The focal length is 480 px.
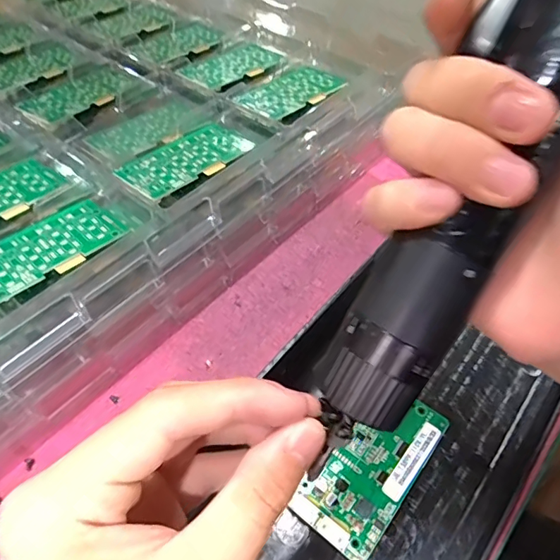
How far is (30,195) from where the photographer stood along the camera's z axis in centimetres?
32.1

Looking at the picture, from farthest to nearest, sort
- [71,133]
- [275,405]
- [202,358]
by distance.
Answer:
[71,133] > [202,358] > [275,405]

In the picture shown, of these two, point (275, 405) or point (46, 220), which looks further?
point (46, 220)

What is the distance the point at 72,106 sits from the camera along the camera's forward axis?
384 millimetres

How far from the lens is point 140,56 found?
0.430m

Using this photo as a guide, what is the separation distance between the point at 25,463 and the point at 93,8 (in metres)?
0.455

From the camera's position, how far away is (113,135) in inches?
15.11

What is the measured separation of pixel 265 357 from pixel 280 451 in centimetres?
16.8

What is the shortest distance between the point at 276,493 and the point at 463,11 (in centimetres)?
15.8

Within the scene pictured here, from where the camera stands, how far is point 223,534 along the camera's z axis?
0.446 feet

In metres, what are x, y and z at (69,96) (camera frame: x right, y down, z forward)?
(-0.173, -0.151, 0.395)

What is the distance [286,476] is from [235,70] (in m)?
0.370

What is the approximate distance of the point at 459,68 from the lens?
139mm

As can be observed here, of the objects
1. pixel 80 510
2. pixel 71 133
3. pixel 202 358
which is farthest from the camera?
pixel 71 133

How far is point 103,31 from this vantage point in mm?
466

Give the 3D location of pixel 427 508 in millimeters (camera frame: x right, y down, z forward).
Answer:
(79, 123, 258)

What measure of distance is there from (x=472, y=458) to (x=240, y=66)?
14.14 inches

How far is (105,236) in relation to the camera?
0.297 metres

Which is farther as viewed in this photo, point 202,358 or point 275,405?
point 202,358

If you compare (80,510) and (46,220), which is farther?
(46,220)

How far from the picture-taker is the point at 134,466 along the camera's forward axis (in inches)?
5.29

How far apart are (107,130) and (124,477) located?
1.054 ft

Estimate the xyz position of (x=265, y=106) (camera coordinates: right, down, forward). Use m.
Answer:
(-0.011, -0.137, 0.380)
